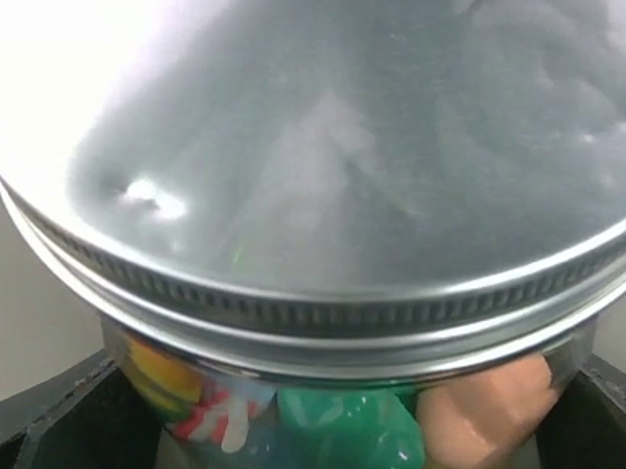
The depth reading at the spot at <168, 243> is 6 centimetres.
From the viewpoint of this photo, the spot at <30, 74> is 7 centimetres away.
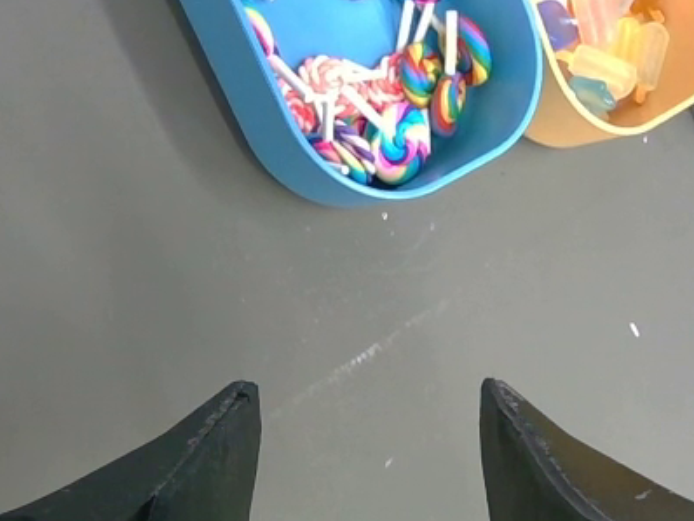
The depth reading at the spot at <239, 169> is 23 centimetres.
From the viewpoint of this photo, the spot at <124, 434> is 21 centimetres away.
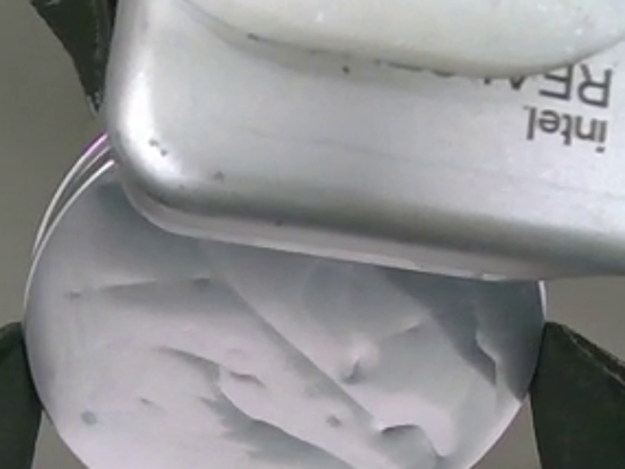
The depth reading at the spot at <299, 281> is 13 centimetres.
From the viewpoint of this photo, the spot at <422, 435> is 15 centimetres away.
